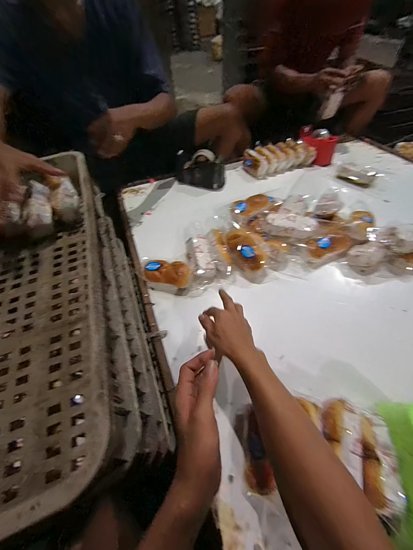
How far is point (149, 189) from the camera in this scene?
0.93 metres

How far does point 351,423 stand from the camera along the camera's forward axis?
0.36 m

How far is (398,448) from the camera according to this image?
0.34m

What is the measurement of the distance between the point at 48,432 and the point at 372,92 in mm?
1674

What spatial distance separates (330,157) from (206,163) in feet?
1.85

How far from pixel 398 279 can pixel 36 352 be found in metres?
0.80

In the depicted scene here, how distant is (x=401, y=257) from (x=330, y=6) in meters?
1.15

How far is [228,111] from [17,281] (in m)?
1.02

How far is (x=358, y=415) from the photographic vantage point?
367mm

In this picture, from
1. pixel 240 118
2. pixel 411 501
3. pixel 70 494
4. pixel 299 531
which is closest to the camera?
pixel 70 494

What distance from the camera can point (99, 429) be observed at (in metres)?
0.18

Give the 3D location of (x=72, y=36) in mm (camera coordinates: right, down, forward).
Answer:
(-403, -719, 673)

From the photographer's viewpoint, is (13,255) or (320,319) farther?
(320,319)

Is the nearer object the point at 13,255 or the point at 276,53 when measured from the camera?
the point at 13,255

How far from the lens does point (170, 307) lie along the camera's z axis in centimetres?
58.1

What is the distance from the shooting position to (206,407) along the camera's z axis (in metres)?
0.23

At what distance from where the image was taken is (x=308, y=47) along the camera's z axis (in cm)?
106.0

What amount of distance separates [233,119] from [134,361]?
105.9 cm

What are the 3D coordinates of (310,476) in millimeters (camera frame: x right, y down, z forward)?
(105, 202, 224)

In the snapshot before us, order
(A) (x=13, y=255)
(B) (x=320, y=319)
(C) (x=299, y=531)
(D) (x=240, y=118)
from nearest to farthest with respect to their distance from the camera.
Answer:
1. (C) (x=299, y=531)
2. (A) (x=13, y=255)
3. (B) (x=320, y=319)
4. (D) (x=240, y=118)

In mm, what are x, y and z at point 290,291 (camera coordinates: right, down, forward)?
(226, 45, 603)

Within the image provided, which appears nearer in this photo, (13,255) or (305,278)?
(13,255)

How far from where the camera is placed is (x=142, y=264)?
640 mm
